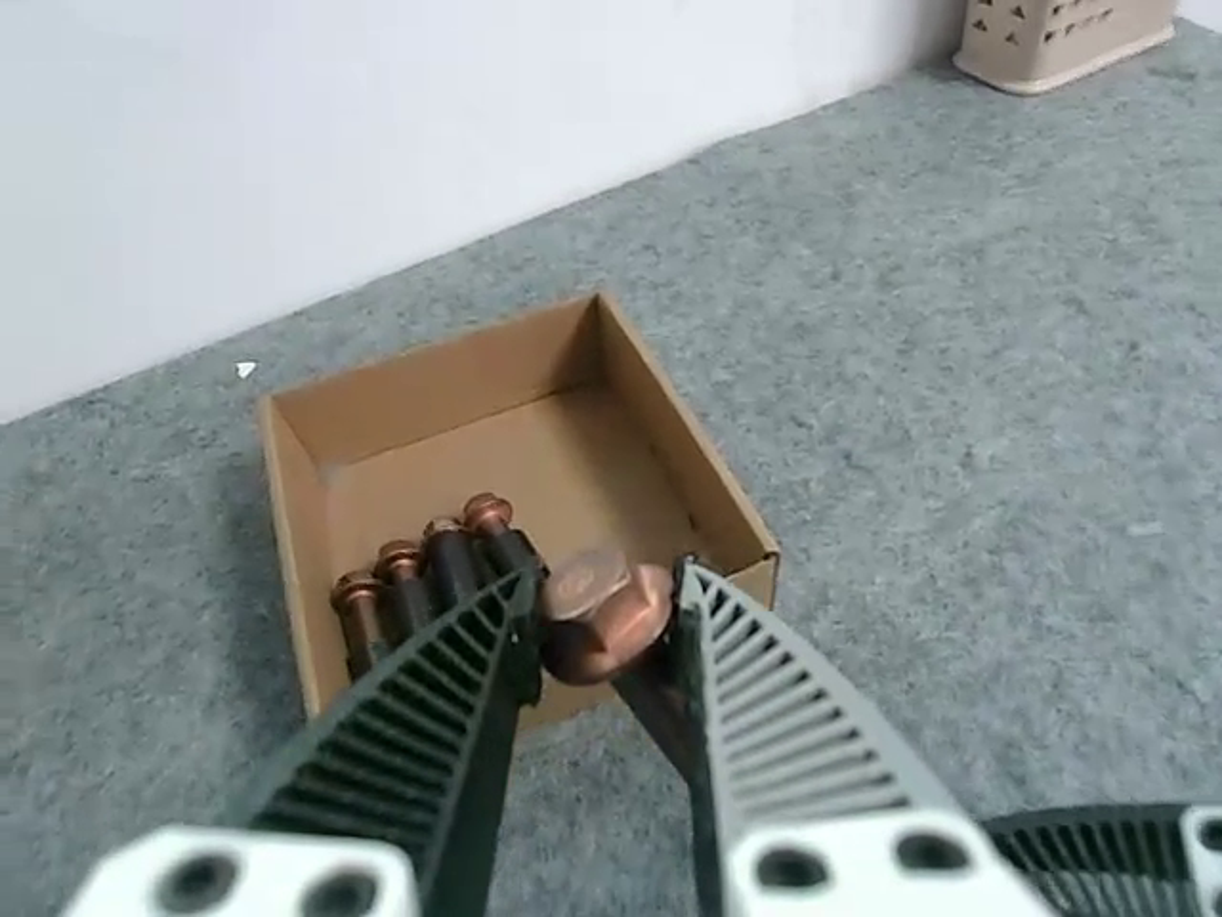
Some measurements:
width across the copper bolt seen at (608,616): 0.018 meters
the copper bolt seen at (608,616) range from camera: 0.123 meters
